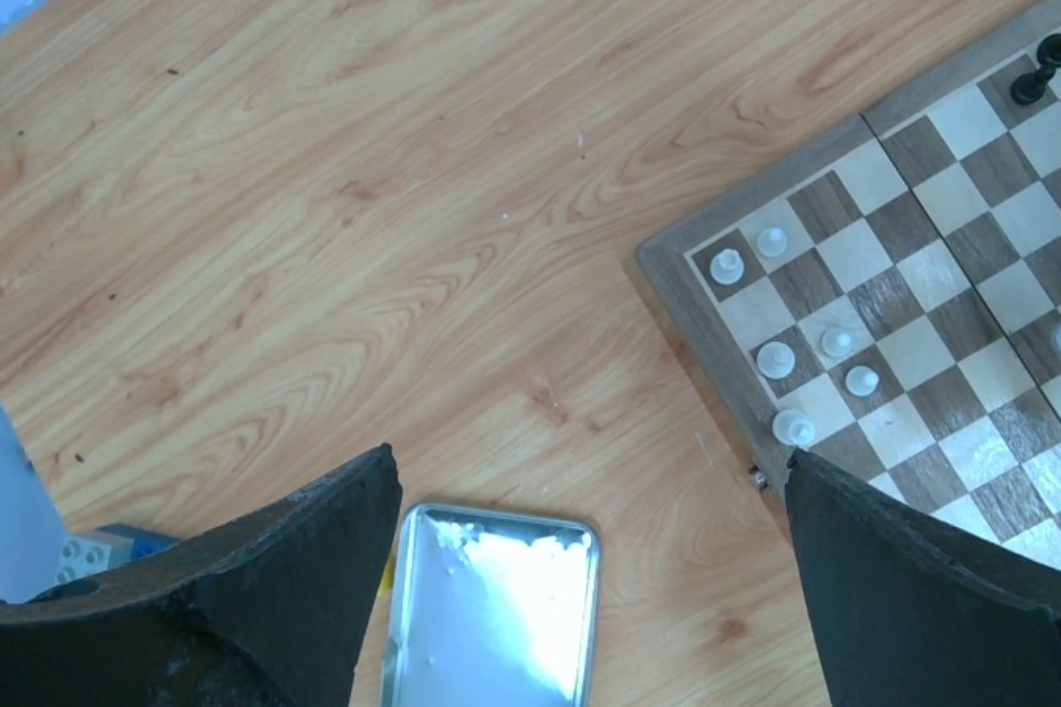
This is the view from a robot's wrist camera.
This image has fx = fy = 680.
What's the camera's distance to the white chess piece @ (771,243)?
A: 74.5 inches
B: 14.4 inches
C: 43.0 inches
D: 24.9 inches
B
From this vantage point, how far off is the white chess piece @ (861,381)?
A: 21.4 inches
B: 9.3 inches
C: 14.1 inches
C
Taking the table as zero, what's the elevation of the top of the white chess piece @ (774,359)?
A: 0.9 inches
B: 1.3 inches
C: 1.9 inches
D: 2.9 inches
B
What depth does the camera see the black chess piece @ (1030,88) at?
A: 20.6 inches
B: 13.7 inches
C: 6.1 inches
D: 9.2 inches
B
